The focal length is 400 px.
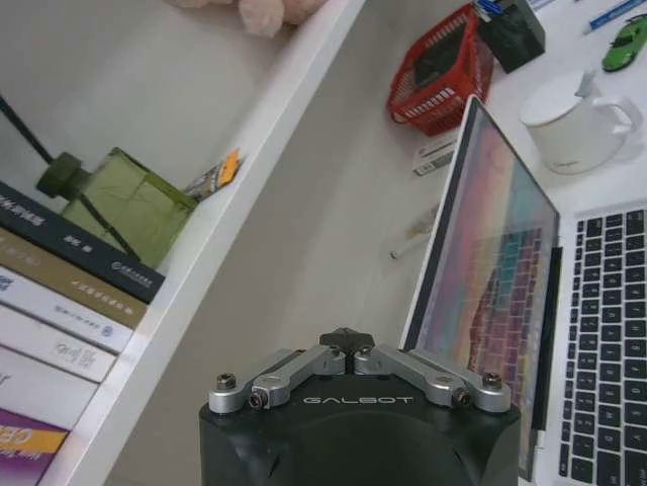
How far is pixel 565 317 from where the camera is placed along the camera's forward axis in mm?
407

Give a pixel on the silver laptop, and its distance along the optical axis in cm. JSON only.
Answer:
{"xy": [495, 263], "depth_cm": 35.9}

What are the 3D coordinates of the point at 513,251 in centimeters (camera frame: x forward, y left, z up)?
(38.4, -18.3, -0.3)

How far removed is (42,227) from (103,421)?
134mm

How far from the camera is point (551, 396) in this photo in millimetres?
375

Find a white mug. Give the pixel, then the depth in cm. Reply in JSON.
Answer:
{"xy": [576, 122], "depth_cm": 45.6}

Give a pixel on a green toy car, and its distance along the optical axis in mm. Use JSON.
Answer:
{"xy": [627, 43], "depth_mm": 554}

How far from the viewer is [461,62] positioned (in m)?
0.69

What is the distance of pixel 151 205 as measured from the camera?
14.54 inches

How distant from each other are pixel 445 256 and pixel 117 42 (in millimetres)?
490

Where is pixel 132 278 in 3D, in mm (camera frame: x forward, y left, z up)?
(291, 141, -22)

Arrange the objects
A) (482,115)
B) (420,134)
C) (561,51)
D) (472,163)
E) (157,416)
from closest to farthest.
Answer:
(472,163) < (482,115) < (157,416) < (561,51) < (420,134)

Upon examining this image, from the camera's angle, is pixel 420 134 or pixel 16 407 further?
pixel 420 134

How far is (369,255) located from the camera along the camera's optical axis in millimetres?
719

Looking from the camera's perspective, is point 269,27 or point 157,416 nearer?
point 157,416

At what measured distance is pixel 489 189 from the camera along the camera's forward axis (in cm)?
37.3

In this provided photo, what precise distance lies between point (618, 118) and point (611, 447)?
14.20 inches

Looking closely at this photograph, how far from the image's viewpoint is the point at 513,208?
398 millimetres

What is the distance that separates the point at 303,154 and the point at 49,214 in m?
0.45

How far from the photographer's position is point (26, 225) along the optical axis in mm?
256
